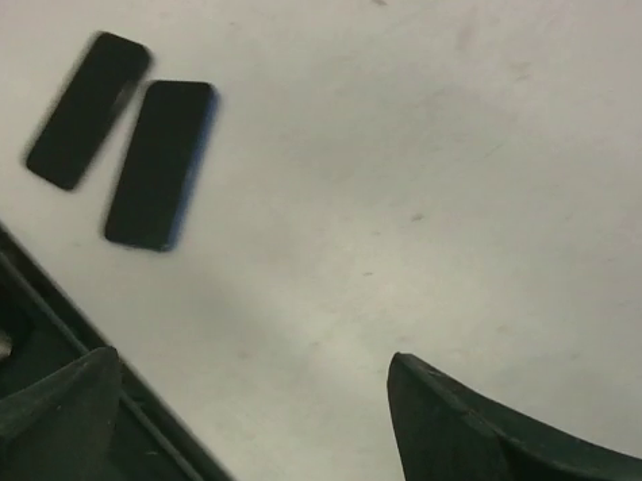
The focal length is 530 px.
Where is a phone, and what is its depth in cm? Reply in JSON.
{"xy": [103, 81], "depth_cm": 47.6}
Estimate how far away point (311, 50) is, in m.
0.43
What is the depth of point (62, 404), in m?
0.10
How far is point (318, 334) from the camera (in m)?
0.37
